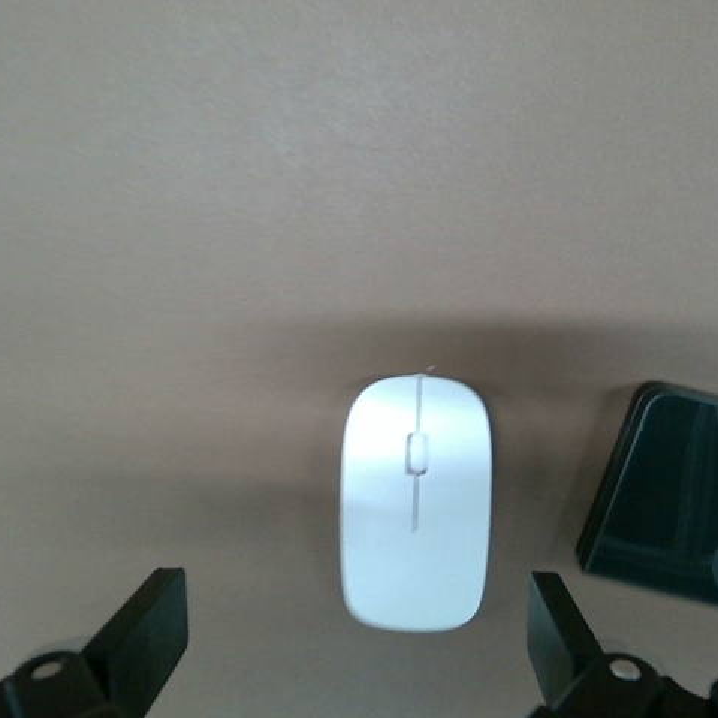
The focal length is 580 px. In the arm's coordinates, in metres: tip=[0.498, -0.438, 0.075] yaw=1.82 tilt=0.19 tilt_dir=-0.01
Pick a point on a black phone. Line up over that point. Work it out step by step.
Black phone: pixel (700, 500)
Going straight down, the gripper lands at: (375, 482)
Error right in the image ≈ 0.129 m
Error up in the image ≈ -0.011 m
Image right, in the arm's axes = (cos(yaw), sin(yaw)) = (cos(1.82), sin(1.82)) = (-0.247, 0.969)
Image up, in the arm's axes = (-sin(yaw), cos(yaw)) = (-0.969, -0.247)
Move = error right × image right + error up × image up = 0.129 × (-0.247, 0.969) + (-0.011) × (-0.969, -0.247) = (-0.021, 0.128) m
Target = tip + move = (0.498, -0.438) + (-0.021, 0.128) = (0.477, -0.310) m
Length of the move = √((-0.021)² + 0.128²) = 0.130 m
Lined up before moving (within 0.02 m)? 0.130 ≥ 0.02, so no
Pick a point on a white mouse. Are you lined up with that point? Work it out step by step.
White mouse: pixel (416, 501)
Going straight down, the gripper lands at: (375, 482)
Error right in the image ≈ 0.016 m
Error up in the image ≈ -0.008 m
Image right, in the arm's axes = (cos(yaw), sin(yaw)) = (cos(1.82), sin(1.82)) = (-0.247, 0.969)
Image up, in the arm's axes = (-sin(yaw), cos(yaw)) = (-0.969, -0.247)
Move = error right × image right + error up × image up = 0.016 × (-0.247, 0.969) + (-0.008) × (-0.969, -0.247) = (0.004, 0.017) m
Target = tip + move = (0.498, -0.438) + (0.004, 0.017) = (0.502, -0.421) m
Length of the move = √(0.004² + 0.017²) = 0.017 m
Lined up (within 0.02 m)? 0.017 < 0.02, so yes
